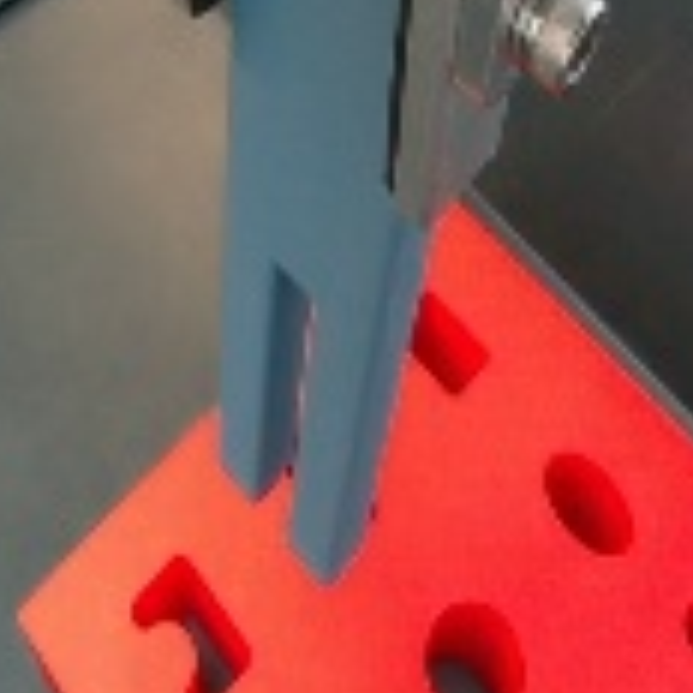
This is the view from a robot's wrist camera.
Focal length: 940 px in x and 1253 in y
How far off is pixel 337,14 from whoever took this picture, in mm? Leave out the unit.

140

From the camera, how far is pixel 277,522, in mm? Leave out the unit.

356

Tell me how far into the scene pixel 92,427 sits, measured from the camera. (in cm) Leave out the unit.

41.9

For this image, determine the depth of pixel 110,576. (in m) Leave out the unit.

0.342

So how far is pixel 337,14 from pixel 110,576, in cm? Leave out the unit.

24.1

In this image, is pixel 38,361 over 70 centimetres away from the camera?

no

